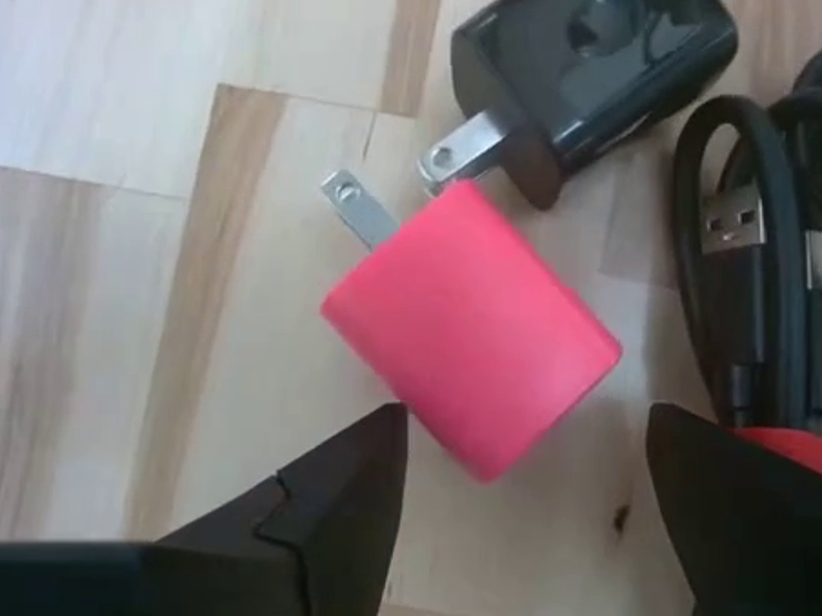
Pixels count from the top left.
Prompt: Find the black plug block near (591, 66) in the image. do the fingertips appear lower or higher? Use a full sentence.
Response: The fingertips are lower in the image.

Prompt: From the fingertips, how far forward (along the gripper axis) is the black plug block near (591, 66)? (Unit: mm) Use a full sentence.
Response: The forward offset of the black plug block near (591, 66) from the gripper's fingertips along the tool axis is 7 mm.

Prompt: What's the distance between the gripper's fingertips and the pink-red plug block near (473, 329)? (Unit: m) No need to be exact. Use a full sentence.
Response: The separation between the fingertips and the pink-red plug block near (473, 329) measures 0.03 m.

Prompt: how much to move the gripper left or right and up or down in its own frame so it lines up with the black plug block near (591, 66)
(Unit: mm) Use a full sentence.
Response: The alignment correction needed for the black plug block near (591, 66) in the gripper's own frame is 8 mm to the right and 61 mm up.

